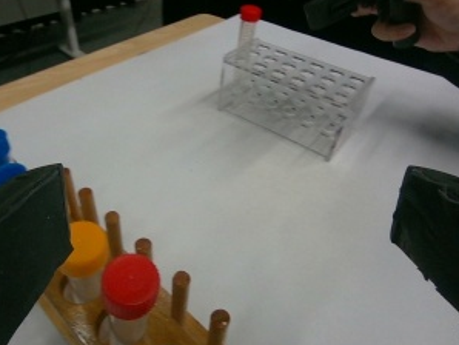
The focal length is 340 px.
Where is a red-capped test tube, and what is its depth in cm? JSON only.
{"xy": [250, 10], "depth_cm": 35.4}
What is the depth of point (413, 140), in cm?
40.6
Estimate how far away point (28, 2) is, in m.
1.606
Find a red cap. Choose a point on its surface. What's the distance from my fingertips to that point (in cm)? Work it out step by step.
Where the fingertips would meet: at (227, 187), depth: about 11.4 cm
Red cap: at (131, 276), depth: about 11.8 cm
Forward = object depth - fingertip depth = 11.8 - 11.4 = 0.4 cm
Right of the fingertips: about -3.3 cm
Down from the fingertips: about 3.2 cm
Distance = sqrt(forward^2 + right^2 + down^2) = sqrt(0.4^2 + (-3.3)^2 + 3.2^2) = 4.6 cm
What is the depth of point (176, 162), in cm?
35.9
